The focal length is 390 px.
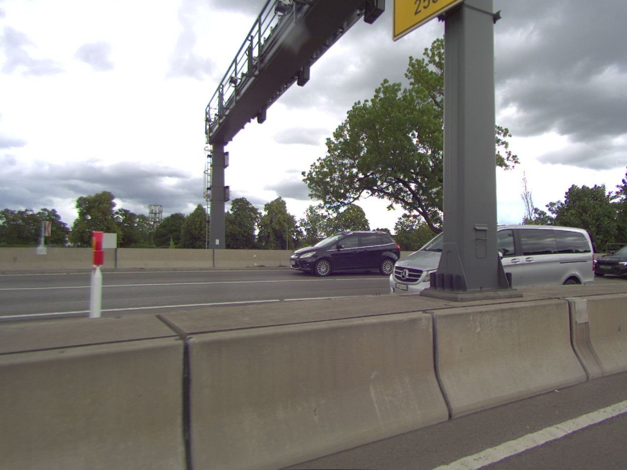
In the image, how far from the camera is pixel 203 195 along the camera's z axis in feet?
57.7

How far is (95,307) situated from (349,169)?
23.1 meters

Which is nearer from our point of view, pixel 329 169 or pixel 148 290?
pixel 148 290

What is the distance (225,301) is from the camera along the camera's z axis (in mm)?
8196

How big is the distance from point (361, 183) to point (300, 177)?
4533 mm

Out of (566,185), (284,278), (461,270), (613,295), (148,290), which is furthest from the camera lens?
(566,185)

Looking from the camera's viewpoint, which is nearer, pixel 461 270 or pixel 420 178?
pixel 461 270

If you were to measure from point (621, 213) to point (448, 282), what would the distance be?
1418 inches

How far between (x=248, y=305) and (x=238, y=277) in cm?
459

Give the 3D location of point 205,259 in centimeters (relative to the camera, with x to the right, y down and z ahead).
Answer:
(-439, 95, 1597)

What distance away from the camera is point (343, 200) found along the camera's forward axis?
29207 millimetres

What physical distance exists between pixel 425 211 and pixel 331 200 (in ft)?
24.0

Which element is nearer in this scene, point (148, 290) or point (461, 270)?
point (461, 270)

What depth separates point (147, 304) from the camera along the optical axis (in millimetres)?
7765

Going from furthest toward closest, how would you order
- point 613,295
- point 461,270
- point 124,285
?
1. point 124,285
2. point 613,295
3. point 461,270

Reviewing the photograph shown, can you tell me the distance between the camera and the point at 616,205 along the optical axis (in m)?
31.5

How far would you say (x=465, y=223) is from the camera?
13.7ft

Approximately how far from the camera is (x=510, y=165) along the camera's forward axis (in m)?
24.1

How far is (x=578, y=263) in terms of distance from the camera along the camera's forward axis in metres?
8.85

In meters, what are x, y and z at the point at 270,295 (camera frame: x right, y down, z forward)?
(-1.00, 1.35, 9.05)

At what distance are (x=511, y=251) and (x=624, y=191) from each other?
31.5 m

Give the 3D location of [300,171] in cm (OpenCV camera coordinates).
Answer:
(-93, -460, 2920)

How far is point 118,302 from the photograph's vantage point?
7889mm
